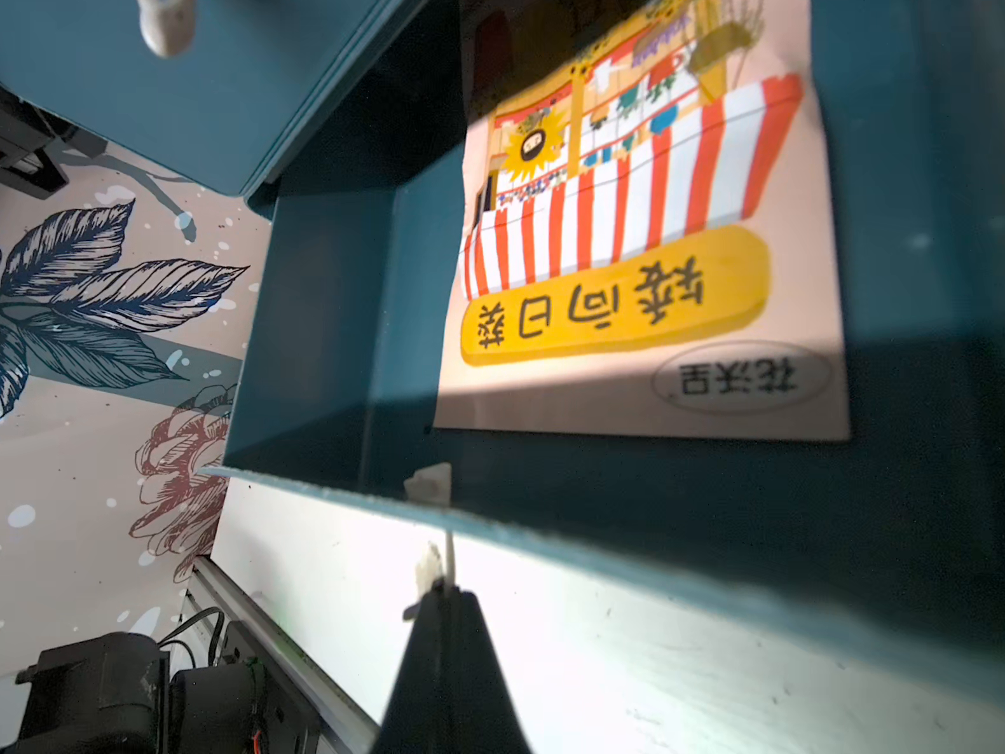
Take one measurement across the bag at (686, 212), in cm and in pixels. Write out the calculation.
Physical size: about 10.1 cm
Endpoints: (467, 208), (831, 216)
Size in pixels = sqrt((831 - 467)^2 + (216 - 208)^2) = 364 px
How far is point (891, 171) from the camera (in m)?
0.073
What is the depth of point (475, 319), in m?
0.142
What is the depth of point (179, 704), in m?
0.295
